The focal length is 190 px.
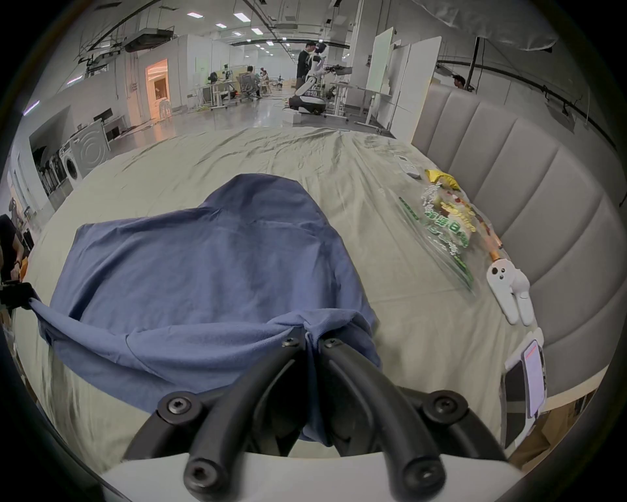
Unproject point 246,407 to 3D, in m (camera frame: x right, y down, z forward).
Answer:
(-0.022, 0.052, 0.044)

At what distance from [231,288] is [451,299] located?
322 millimetres

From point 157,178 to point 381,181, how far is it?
0.607 meters

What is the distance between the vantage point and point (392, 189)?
1.314 ft

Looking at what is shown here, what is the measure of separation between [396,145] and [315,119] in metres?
2.829

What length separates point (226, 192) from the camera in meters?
0.268

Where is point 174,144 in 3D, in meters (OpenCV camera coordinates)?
(-0.573, -0.438, 0.537)

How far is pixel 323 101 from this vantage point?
9.252 feet

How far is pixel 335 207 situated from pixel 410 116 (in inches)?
103.70

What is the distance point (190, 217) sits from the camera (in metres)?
0.254

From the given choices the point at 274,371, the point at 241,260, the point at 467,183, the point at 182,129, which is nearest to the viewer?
the point at 274,371

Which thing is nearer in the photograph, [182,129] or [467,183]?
[467,183]

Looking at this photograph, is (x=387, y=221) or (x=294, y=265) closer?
(x=294, y=265)

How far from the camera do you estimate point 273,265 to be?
0.240 m

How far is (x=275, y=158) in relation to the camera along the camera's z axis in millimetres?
449

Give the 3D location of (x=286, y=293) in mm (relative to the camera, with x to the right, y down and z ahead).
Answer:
(-32, 52, 219)

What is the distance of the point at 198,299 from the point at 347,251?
0.713 ft

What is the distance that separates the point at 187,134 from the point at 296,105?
121.46 inches

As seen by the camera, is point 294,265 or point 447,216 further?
point 447,216

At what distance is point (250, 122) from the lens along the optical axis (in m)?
2.542

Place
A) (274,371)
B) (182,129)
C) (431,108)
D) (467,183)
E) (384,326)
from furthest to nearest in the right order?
(182,129), (431,108), (467,183), (384,326), (274,371)

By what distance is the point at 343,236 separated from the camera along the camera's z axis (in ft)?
0.952

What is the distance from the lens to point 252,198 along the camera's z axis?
28.8 cm
